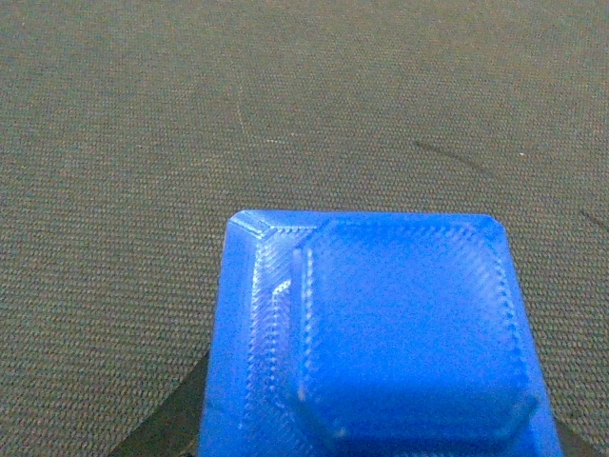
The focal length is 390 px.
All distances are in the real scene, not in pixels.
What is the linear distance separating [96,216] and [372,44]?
152 millimetres

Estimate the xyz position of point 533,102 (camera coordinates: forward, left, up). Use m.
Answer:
(0.175, -0.101, 0.062)

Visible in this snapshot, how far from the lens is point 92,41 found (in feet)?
0.619

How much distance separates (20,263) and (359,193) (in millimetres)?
119

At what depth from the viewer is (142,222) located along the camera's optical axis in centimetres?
13.7

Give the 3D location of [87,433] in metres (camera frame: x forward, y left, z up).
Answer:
(0.104, 0.061, -0.053)

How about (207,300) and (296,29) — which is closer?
(207,300)

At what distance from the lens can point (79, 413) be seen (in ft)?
0.349

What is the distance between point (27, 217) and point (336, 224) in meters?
0.129

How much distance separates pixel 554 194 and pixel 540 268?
3.5 centimetres

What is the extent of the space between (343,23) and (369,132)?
0.267 ft

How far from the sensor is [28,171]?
14.8 centimetres

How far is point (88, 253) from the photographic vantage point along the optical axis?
131 millimetres

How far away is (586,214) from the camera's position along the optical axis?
5.66 inches

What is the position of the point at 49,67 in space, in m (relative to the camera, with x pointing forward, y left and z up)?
(0.178, 0.122, 0.080)

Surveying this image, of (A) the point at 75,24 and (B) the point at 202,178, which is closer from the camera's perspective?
(B) the point at 202,178

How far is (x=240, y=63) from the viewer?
18.3 centimetres

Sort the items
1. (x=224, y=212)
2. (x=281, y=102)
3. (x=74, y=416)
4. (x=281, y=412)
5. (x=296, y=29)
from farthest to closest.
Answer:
(x=296, y=29), (x=281, y=102), (x=224, y=212), (x=74, y=416), (x=281, y=412)

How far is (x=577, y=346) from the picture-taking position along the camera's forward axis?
4.69 inches

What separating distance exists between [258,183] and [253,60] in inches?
2.98

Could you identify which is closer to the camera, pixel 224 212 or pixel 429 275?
pixel 429 275

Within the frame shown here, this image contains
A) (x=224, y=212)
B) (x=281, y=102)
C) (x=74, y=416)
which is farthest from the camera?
(x=281, y=102)

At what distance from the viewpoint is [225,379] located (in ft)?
0.203
